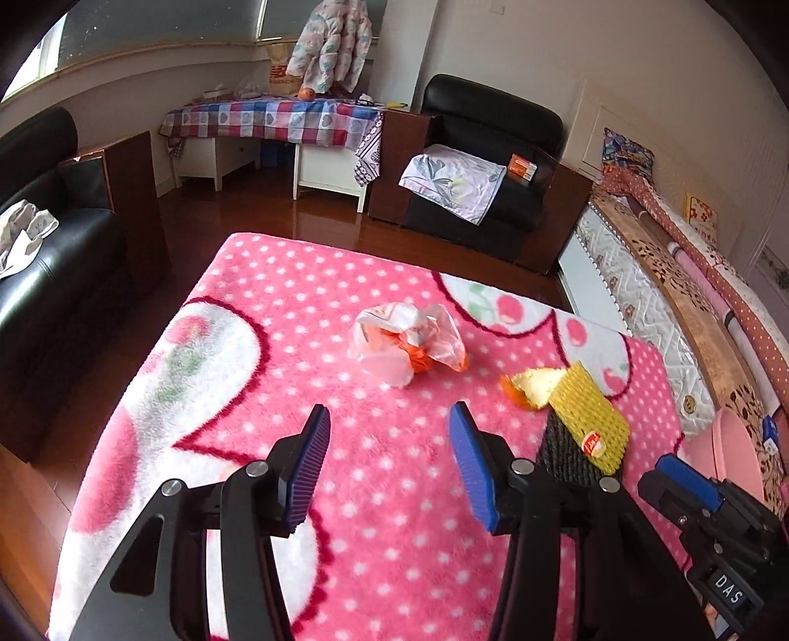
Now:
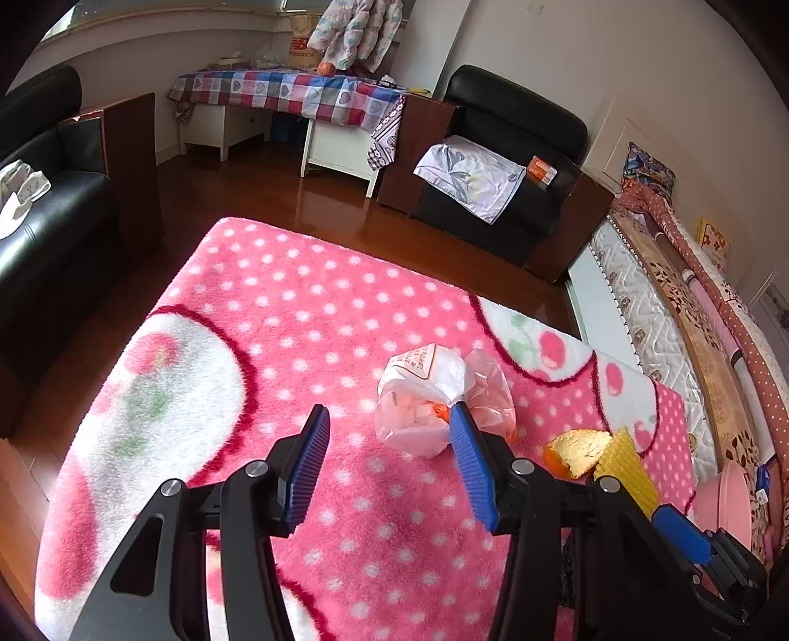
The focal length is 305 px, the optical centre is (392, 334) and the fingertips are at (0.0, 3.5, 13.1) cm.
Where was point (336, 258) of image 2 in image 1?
[324, 254]
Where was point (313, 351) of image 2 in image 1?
[310, 320]
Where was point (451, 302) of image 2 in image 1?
[417, 278]
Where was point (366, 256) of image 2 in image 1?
[347, 251]
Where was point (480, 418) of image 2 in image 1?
[434, 352]
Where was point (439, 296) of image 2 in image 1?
[407, 274]
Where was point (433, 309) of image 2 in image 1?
[402, 284]
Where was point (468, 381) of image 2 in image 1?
[420, 322]
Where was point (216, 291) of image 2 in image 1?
[233, 285]
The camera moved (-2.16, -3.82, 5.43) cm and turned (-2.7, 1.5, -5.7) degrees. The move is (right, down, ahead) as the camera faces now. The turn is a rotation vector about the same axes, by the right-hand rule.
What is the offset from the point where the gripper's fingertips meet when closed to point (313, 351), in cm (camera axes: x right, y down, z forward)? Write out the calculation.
Same point in image 1: (310, 320)
Lens distortion: small
Corrected for the turn = (310, 320) rotated by (2.7, -1.5, 5.7) degrees = (304, 297)
Disparity in y = 297 - 351 = -54 px
Pixels from centre = 297 - 334 = -37 px
Depth = (focal length * move down - pixels from centre * move ahead) / disparity = (305 * (-3.82) - (-37) * 5.43) / (-54) = (-1165.1 - (-200.91)) / (-54) = -964.19 / (-54) = 17.9 cm
Right of the camera = (x - centre x) * depth / focal length = (313 - 392) * 17.9 / 305 = -4.6 cm
Down from the camera = (y - centre y) * depth / focal length = (351 - 334) * 17.9 / 305 = 1.0 cm
Offset = (right, down, depth) - fingertips = (-4.6, 1.0, 17.9) - (0.0, 3.5, 13.1) = (-4.6, -2.5, 4.8) cm
Between the fingers? no
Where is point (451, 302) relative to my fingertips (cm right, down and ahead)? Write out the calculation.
Same point in image 1: (417, 278)
Lens distortion: small
Corrected for the turn = (417, 278) rotated by (2.7, -1.5, 5.7) degrees = (415, 266)
Disparity in x = 415 - 451 = -36 px
Pixels from centre = 415 - 392 = 23 px
Depth = (focal length * move right - pixels from centre * move ahead) / disparity = (305 * (-2.16) - 23 * 5.43) / (-36) = (-658.8 - 124.89) / (-36) = -783.69 / (-36) = 21.8 cm
Right of the camera = (x - centre x) * depth / focal length = (451 - 392) * 21.8 / 305 = 4.2 cm
Down from the camera = (y - centre y) * depth / focal length = (302 - 334) * 21.8 / 305 = -2.3 cm
Offset = (right, down, depth) - fingertips = (4.2, -2.3, 21.8) - (0.0, 3.5, 13.1) = (4.2, -5.8, 8.7) cm
Between the fingers? no
